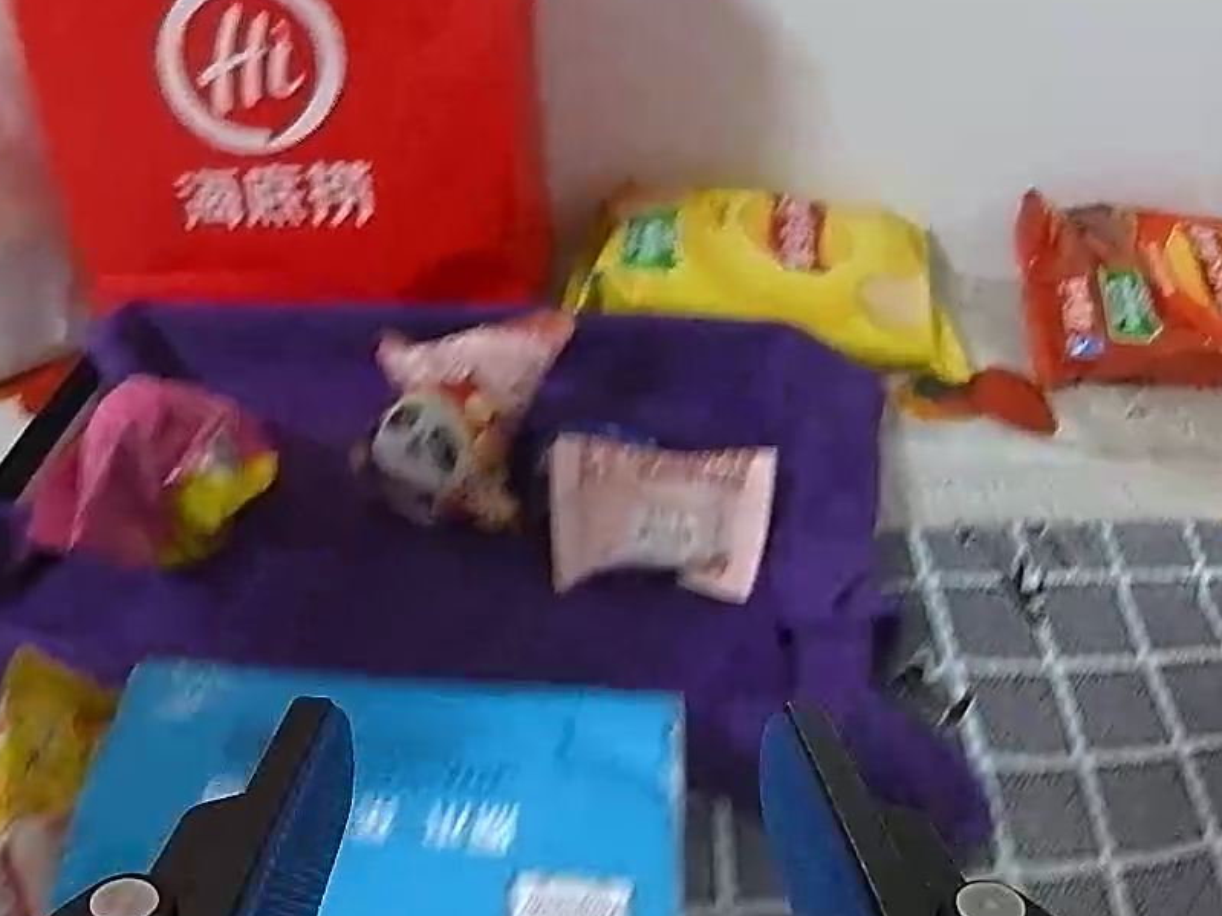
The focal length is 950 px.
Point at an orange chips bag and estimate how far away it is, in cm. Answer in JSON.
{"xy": [1129, 292], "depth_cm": 41.5}
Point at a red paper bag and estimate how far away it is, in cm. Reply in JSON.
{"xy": [271, 2], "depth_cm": 33.5}
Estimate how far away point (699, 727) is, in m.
0.258
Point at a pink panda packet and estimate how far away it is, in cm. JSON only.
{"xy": [627, 506], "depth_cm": 33.1}
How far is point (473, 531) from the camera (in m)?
0.354
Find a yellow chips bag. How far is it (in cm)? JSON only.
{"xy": [840, 271], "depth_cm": 42.8}
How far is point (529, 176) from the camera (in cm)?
41.7
